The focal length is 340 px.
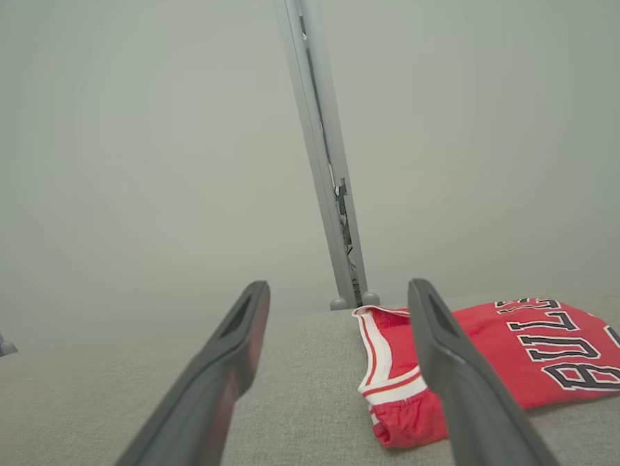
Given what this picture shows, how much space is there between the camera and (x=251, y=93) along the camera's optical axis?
67.1 cm

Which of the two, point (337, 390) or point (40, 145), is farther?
point (40, 145)

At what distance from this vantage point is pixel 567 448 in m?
0.220

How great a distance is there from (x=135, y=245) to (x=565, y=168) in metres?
0.928

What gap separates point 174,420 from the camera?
6.6 centimetres

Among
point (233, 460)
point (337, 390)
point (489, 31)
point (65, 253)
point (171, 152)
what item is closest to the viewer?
point (233, 460)

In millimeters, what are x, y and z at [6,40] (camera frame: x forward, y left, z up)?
(704, 616, 390)

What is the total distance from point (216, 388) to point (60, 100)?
2.887 feet

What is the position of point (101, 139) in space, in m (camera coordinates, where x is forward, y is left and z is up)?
(0.748, 0.440, 0.198)

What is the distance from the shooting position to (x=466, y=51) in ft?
1.931

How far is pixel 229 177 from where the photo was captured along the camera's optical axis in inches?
28.93

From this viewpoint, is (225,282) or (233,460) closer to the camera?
(233,460)

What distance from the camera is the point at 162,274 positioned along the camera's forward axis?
0.841 m

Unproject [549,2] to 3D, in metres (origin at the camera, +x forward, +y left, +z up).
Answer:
(0.539, -0.404, 0.390)

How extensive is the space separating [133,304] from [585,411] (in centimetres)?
91.2

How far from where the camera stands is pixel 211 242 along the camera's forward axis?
794 millimetres

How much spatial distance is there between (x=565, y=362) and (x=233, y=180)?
2.079ft

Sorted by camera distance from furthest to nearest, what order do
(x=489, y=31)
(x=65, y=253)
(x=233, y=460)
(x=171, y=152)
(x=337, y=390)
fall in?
(x=65, y=253) → (x=171, y=152) → (x=489, y=31) → (x=337, y=390) → (x=233, y=460)

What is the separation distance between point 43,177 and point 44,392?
55.7 cm

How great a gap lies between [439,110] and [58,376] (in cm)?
73.2

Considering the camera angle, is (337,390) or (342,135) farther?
(342,135)

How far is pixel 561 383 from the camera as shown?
0.251 meters

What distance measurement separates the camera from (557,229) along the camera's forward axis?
66.7 cm
